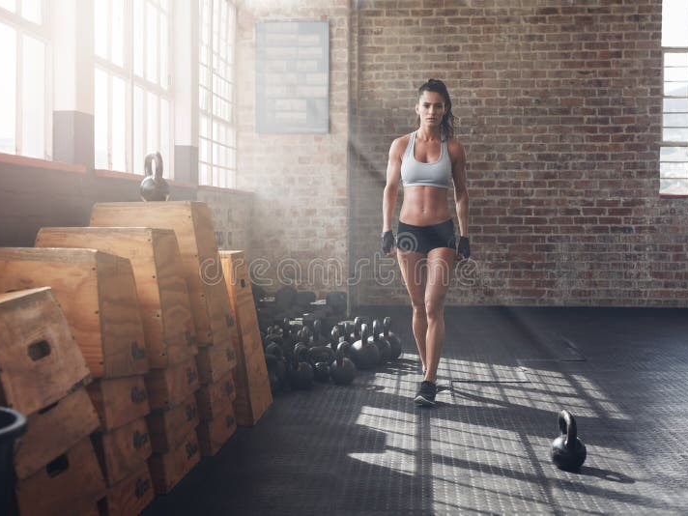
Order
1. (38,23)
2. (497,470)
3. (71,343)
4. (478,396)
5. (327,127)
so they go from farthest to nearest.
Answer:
1. (327,127)
2. (478,396)
3. (38,23)
4. (497,470)
5. (71,343)

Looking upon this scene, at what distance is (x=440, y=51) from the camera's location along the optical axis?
8.57 meters

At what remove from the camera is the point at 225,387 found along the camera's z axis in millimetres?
3405

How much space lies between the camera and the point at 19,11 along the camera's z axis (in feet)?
11.0

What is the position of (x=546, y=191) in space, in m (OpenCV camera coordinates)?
(2.39, -0.78, 8.54)

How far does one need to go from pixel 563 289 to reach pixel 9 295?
24.3 feet

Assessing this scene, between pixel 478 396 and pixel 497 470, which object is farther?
pixel 478 396

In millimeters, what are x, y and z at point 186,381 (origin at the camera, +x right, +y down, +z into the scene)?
(-633, 493, 2903)

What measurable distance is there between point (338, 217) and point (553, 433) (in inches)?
175

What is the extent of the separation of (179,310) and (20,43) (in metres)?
1.56

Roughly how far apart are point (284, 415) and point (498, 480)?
53.0 inches

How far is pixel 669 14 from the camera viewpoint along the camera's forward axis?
27.9 feet

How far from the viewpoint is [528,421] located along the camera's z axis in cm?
372

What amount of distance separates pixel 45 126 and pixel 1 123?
369 millimetres

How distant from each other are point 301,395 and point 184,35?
3.04 m

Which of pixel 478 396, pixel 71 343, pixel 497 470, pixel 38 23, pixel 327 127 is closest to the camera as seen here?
pixel 71 343

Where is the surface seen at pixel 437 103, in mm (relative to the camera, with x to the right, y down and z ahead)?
(524, -866, 4070)

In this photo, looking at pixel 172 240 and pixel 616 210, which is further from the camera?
pixel 616 210

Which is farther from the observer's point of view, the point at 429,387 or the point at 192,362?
the point at 429,387

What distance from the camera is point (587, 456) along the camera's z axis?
10.3 feet

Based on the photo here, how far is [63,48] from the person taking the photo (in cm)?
364

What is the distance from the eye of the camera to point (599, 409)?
3.98 meters

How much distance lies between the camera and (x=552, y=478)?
2.86m
